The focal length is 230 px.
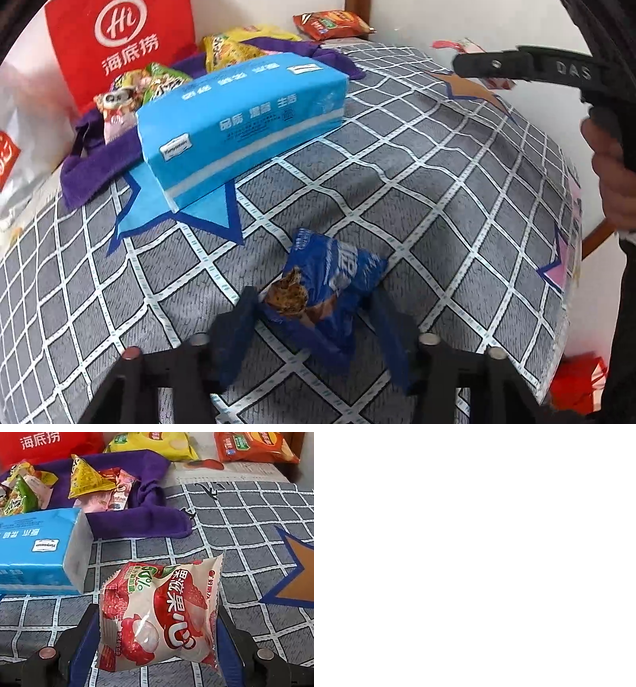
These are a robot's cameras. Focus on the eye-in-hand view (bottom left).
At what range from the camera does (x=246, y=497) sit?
1.074ft

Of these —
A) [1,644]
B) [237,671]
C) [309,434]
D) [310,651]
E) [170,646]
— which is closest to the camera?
[237,671]

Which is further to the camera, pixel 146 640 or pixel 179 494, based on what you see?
pixel 179 494

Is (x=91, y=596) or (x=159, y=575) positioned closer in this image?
(x=159, y=575)

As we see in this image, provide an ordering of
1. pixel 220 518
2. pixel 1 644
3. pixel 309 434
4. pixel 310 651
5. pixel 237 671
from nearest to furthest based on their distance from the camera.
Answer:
pixel 237 671 → pixel 310 651 → pixel 1 644 → pixel 220 518 → pixel 309 434

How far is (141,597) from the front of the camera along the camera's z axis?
0.352 ft

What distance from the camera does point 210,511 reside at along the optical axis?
30.5cm

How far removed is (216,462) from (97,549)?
31.7 centimetres

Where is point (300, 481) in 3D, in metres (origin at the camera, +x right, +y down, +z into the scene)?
(0.382, -0.204, 0.489)

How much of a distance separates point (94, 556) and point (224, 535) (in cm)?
16.2

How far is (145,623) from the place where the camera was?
101 mm

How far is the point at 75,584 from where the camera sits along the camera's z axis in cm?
21.2

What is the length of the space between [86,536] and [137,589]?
6.48 inches

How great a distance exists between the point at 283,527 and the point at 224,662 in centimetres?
26.3

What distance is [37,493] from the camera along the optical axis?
0.330 metres

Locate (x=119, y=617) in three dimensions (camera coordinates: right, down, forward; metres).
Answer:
(-0.018, 0.028, 0.106)

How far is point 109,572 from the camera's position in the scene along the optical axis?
0.247m

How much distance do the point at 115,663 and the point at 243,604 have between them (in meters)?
0.147

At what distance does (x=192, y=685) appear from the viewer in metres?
0.160

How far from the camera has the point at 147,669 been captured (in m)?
0.176

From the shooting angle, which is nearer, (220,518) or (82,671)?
(82,671)

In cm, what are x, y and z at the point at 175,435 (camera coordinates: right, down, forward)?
(4.0, -26.3, 43.3)

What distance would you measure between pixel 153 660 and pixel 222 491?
301 millimetres
